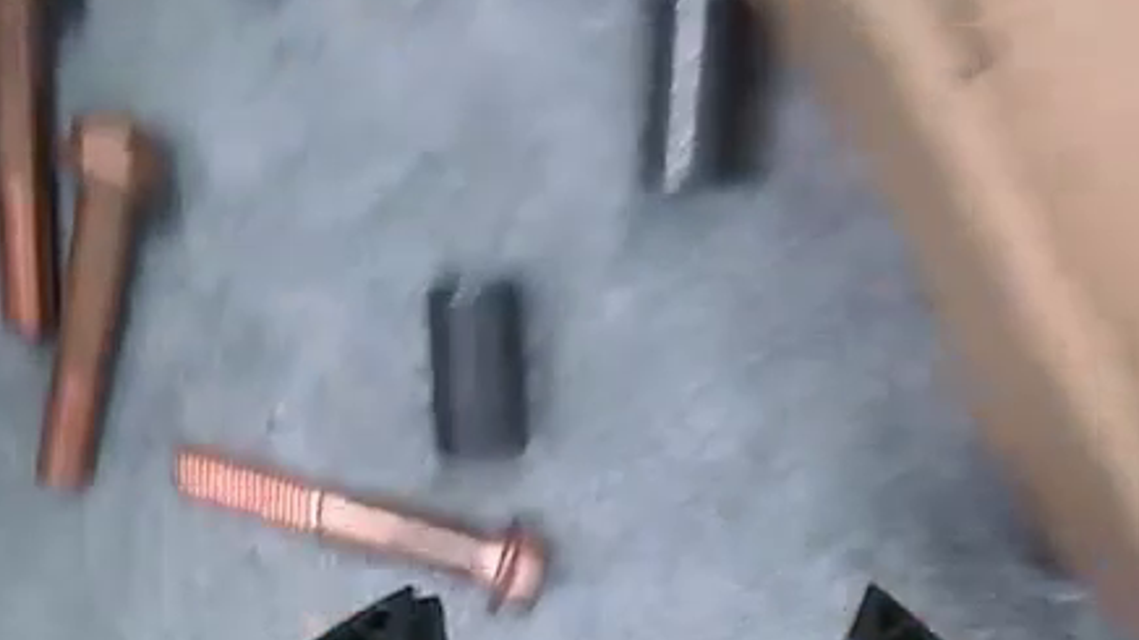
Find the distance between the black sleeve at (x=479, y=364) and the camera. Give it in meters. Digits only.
0.223
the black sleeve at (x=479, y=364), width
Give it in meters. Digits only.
0.018
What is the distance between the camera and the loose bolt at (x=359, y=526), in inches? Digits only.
9.2
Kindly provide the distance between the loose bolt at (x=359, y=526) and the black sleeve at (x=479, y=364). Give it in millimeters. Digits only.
41
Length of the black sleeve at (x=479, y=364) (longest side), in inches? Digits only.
1.3
